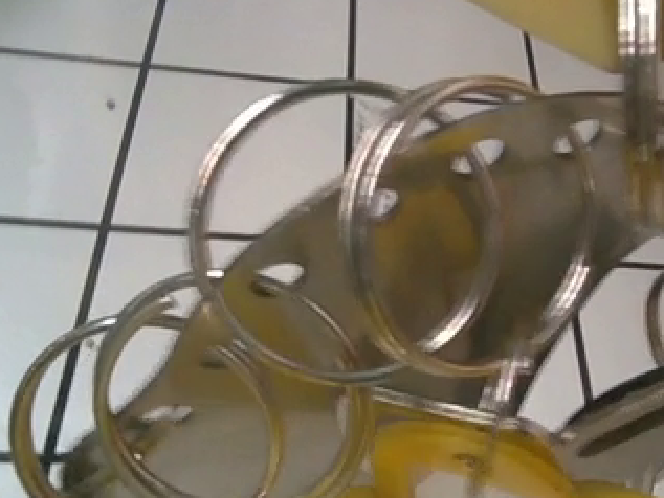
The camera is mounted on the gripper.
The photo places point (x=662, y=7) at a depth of 6 cm.
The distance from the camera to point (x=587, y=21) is 7 cm.
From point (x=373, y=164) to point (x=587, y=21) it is 2 cm.
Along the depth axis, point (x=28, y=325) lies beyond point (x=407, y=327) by 25 cm.
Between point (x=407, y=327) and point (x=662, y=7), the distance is 4 cm.
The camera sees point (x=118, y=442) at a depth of 9 cm.
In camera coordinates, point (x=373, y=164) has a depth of 8 cm.
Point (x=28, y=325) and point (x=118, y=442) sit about 26 cm from each other.
